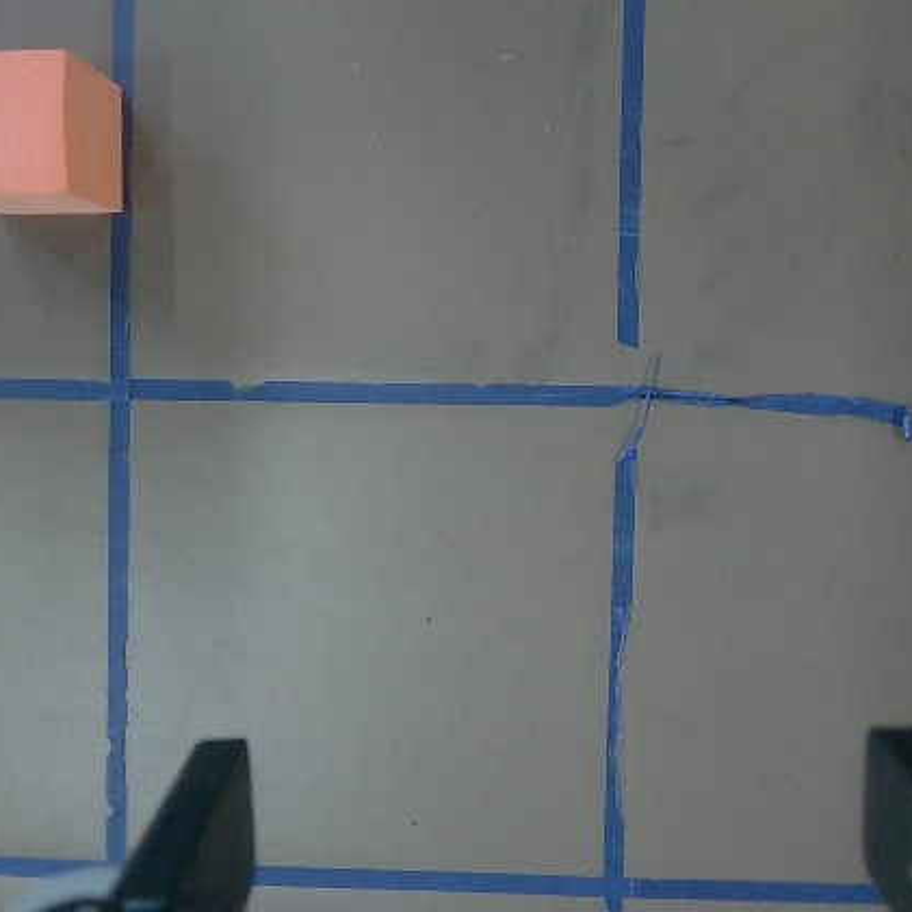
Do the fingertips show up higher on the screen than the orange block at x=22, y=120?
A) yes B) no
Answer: B
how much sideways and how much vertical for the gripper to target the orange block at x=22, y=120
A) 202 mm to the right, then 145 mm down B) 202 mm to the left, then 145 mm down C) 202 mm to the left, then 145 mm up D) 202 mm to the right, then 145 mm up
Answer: C
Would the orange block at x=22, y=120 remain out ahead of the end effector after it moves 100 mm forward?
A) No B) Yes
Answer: B
